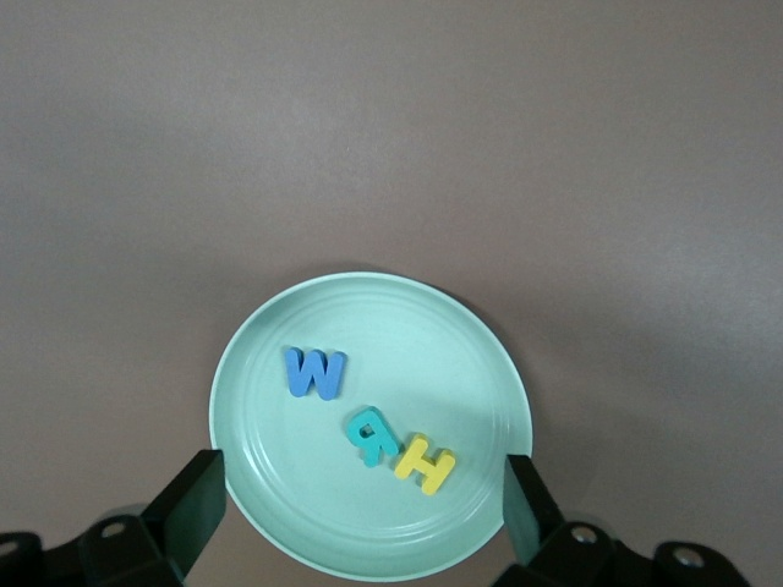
On a round trip from its current spot to the blue letter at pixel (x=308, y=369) and back, does the gripper's return leg head left in the camera view?
no
Is the statement 'the blue letter is to the left of the gripper, as the camera sees it' true or false?
true
